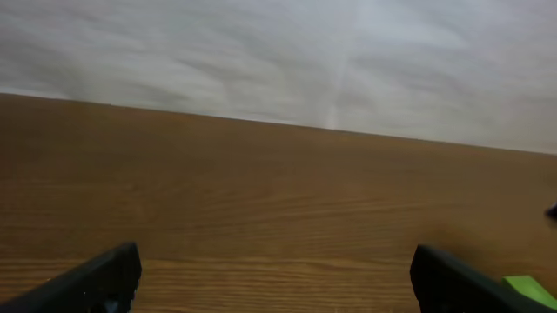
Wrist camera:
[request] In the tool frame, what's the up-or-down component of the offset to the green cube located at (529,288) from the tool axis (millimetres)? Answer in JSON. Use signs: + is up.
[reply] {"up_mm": -213}
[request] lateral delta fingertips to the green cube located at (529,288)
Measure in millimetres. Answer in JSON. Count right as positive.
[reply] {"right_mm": 294}
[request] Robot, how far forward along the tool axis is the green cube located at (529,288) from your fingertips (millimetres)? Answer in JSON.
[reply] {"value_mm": 176}
